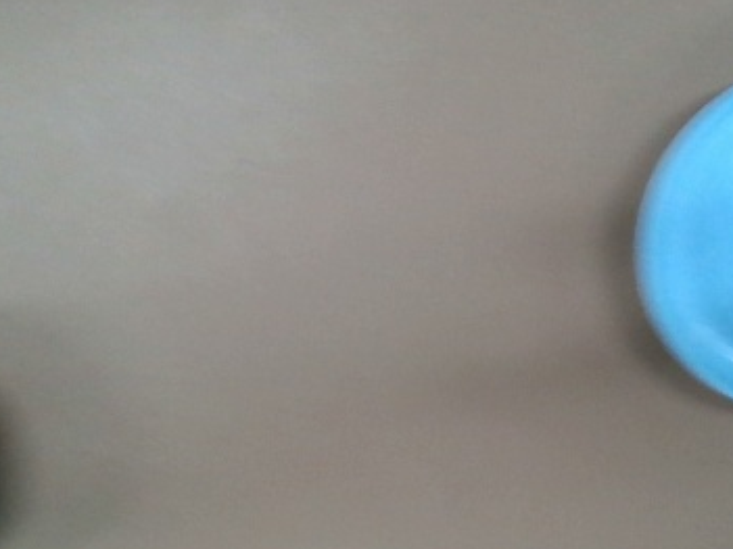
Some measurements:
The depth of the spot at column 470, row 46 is 46.5 cm.
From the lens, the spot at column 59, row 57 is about 50.4 cm away.
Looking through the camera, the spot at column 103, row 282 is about 52.6 cm away.
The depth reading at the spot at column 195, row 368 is 52.6 cm.
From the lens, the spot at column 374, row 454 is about 51.7 cm away.
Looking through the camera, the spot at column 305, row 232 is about 49.9 cm away.
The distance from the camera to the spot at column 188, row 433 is 53.5 cm.
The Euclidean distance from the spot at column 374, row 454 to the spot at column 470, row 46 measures 25.6 cm.
